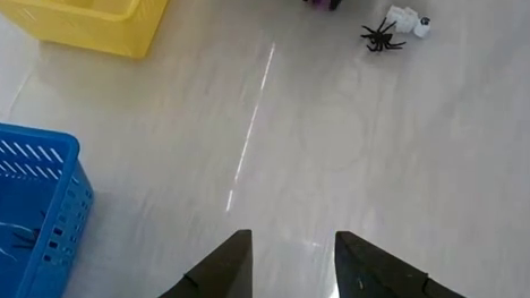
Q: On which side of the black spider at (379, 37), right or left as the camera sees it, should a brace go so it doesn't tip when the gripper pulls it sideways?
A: Left
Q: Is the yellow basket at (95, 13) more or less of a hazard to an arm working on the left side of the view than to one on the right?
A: More
